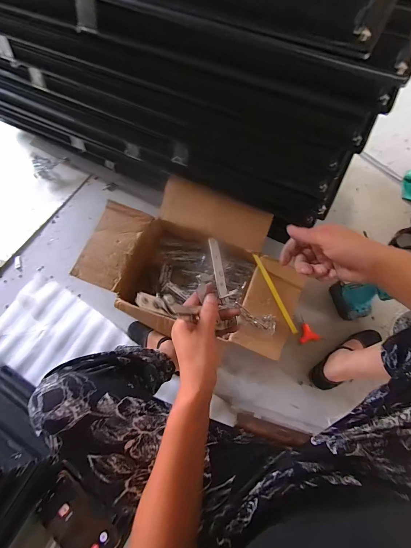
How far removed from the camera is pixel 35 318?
36.33 inches

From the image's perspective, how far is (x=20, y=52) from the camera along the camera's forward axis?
687mm

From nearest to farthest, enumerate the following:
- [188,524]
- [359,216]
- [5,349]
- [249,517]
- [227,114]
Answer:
[188,524] → [249,517] → [227,114] → [5,349] → [359,216]

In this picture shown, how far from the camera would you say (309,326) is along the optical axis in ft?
2.836

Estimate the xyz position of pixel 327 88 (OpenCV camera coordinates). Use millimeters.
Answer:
(189, -287, 427)

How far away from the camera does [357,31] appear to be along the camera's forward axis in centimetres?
26.6

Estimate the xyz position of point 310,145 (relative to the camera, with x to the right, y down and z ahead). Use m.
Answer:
(0.198, -0.242, 0.517)

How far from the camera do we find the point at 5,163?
3.877ft

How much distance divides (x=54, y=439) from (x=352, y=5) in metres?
0.591

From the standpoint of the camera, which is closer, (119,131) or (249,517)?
(249,517)

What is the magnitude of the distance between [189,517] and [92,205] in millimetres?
1024

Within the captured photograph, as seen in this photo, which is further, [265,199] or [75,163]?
[75,163]

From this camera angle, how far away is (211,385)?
34.6 cm

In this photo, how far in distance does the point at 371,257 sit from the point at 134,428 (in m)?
0.394

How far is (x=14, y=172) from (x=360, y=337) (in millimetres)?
1462

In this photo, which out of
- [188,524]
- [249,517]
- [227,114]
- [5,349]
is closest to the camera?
[188,524]

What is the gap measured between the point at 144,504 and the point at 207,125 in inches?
26.63

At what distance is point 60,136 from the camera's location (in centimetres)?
100.3

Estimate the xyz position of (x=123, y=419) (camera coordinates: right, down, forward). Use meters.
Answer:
(-0.116, 0.206, 0.391)

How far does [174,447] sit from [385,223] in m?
1.098

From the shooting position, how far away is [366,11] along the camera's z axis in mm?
255

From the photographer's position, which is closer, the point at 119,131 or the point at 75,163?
the point at 119,131

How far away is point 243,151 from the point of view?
0.632 meters
